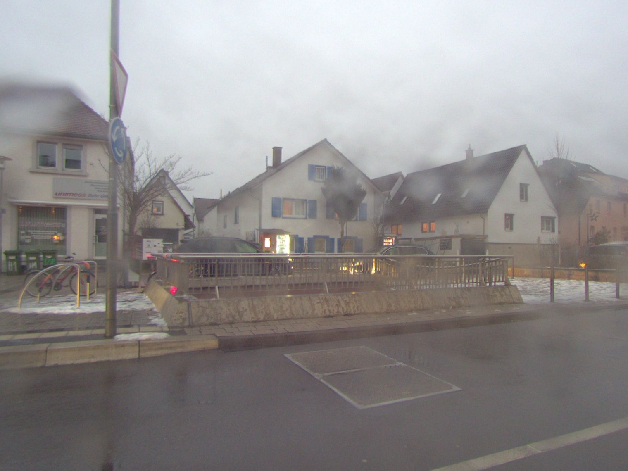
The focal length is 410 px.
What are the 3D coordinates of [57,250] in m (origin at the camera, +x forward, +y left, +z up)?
(19.34, 12.30, -0.68)

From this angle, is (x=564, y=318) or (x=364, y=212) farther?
(x=364, y=212)

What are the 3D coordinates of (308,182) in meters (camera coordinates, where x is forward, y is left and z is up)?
(25.84, 0.35, 3.21)

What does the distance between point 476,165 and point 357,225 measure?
15345mm

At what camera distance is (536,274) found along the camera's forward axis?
1823 centimetres

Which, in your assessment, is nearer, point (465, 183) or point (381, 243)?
point (381, 243)

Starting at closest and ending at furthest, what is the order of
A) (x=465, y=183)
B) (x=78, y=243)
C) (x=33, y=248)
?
(x=33, y=248), (x=78, y=243), (x=465, y=183)

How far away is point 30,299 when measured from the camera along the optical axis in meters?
8.65

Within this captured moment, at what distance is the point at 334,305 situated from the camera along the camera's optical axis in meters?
7.25

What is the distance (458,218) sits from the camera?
33.8m

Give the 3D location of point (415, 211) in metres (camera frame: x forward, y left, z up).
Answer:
(38.53, -9.52, 2.19)

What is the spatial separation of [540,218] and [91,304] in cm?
3568

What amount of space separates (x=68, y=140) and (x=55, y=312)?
1521cm

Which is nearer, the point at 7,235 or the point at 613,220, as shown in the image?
the point at 7,235

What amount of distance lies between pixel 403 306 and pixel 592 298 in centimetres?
609

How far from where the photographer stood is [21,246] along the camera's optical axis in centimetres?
1867

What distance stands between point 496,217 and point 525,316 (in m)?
25.9

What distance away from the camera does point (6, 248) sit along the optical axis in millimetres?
17804

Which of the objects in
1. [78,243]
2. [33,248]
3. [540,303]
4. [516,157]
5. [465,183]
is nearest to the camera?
[540,303]

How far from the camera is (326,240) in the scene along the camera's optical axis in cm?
2626

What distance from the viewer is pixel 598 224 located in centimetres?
4362

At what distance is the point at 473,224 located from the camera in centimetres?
3246

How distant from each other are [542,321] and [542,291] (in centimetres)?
569
